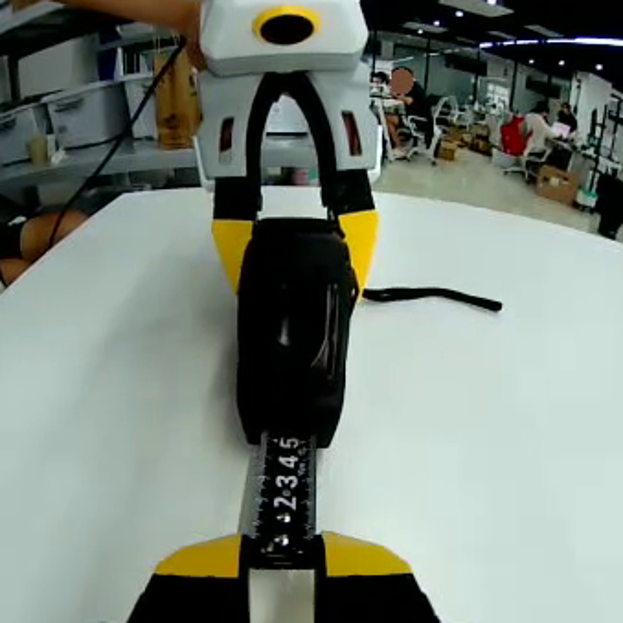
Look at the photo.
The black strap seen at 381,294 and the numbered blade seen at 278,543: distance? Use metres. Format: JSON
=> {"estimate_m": 0.194}
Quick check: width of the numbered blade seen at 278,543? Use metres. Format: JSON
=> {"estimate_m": 0.020}
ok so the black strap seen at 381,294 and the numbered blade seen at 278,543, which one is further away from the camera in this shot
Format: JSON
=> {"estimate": "black strap"}
